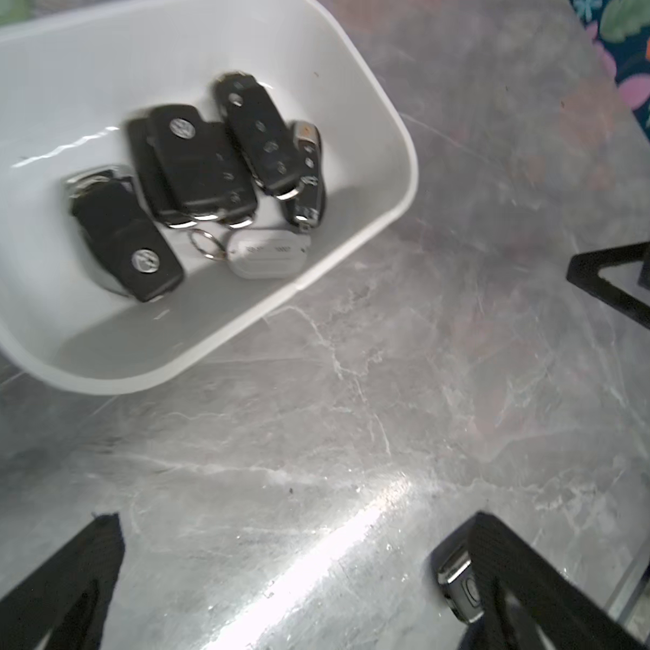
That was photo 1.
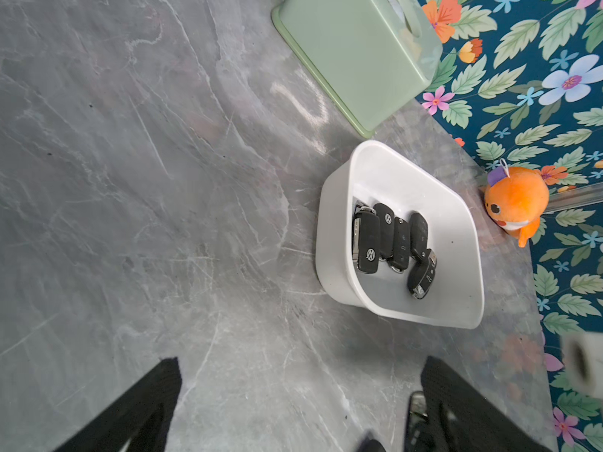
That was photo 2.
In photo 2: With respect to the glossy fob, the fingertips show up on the left side of the frame.
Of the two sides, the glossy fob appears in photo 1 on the left.
